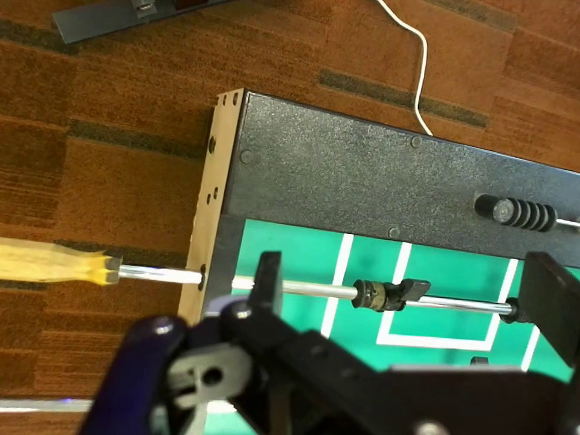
Which is closer to where the photo was taken from, point column 72, row 302 or point column 388, row 261? -> Point column 388, row 261
Depth estimate for point column 19, row 104, please. Answer in m. Round it. -> About 1.14 m
Next, the distance between point column 72, row 302 and point column 104, row 37. Answer in m. Round it. -> About 0.72 m
Determine whether point column 537, row 44 or point column 19, row 322 is closer to the camera. -> Point column 19, row 322
Tell me the distance from the viewpoint to point column 90, row 122. Answer in m. Round it. -> About 1.19 m
